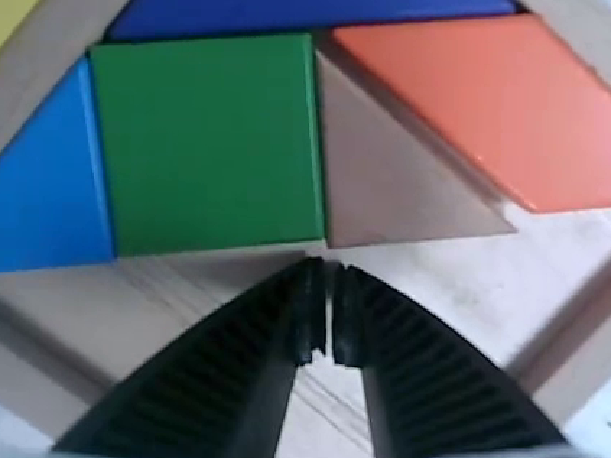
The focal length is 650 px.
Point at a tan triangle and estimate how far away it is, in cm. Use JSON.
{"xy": [390, 184], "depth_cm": 11.3}
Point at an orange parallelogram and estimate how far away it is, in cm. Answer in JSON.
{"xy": [513, 114], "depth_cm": 11.4}
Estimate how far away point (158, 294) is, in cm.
12.2
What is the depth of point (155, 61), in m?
0.106
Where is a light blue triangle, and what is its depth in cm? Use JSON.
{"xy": [23, 211], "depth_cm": 10.9}
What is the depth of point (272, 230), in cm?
11.3
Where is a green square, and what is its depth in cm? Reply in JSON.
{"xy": [207, 142], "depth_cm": 10.9}
